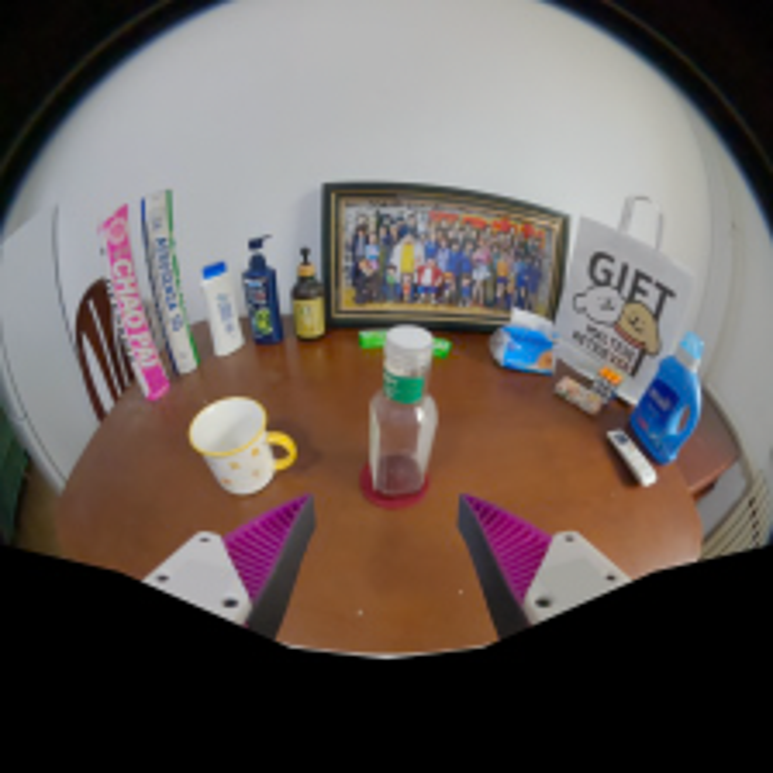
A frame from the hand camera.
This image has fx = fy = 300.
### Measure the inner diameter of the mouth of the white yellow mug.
8.9 cm

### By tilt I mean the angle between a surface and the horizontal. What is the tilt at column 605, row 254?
88 deg

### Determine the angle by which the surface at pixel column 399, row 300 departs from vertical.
9 deg

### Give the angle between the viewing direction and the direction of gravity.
53 deg

